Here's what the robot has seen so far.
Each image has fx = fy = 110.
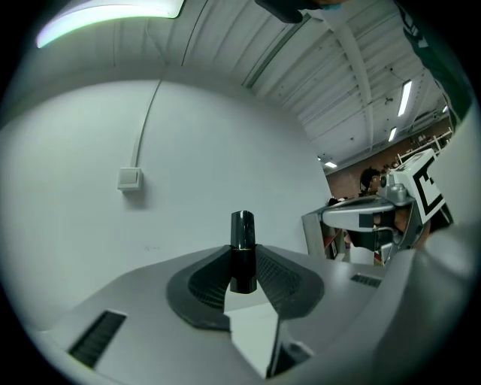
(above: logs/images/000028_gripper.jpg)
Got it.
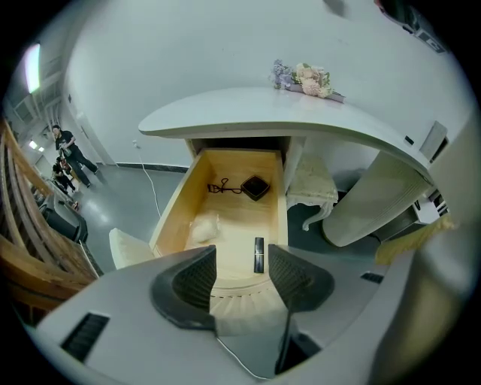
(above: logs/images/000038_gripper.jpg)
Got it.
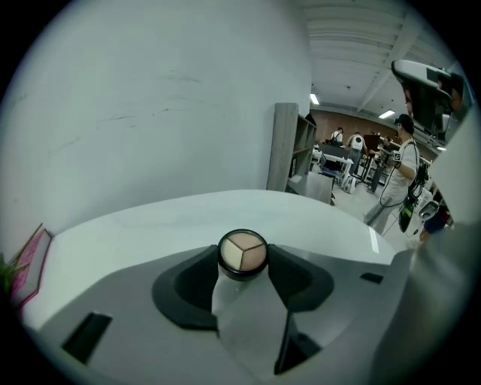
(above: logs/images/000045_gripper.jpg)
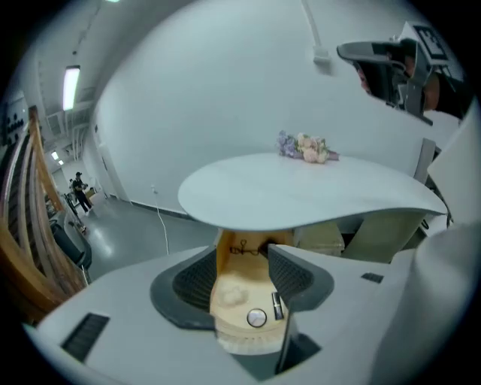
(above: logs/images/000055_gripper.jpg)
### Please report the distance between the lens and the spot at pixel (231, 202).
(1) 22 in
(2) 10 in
2

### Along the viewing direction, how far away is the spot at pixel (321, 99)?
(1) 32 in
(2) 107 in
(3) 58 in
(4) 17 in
4

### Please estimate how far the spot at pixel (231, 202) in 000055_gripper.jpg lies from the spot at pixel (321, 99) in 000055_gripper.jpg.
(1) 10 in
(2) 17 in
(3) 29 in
3

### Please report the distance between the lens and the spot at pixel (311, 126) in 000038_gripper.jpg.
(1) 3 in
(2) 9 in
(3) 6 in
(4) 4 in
4

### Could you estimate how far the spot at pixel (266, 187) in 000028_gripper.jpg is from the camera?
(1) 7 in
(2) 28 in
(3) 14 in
2

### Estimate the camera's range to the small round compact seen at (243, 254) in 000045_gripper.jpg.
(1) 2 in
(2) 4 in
2

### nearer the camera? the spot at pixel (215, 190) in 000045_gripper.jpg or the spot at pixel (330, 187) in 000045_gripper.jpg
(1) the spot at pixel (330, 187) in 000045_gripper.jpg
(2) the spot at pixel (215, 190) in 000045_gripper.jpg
2

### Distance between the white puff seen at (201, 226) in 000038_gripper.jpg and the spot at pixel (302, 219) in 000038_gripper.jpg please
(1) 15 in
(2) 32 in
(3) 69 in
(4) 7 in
2

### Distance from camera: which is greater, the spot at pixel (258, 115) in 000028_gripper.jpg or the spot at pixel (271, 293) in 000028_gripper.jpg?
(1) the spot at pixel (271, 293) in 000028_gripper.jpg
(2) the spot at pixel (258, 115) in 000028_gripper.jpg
2

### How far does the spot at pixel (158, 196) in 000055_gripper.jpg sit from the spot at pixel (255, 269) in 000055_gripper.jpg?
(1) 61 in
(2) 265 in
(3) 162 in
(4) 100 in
1

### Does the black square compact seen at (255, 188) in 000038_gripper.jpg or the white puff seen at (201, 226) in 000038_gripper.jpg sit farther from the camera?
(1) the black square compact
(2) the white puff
1

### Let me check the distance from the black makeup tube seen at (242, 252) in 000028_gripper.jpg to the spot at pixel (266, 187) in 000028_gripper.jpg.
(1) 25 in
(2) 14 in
1

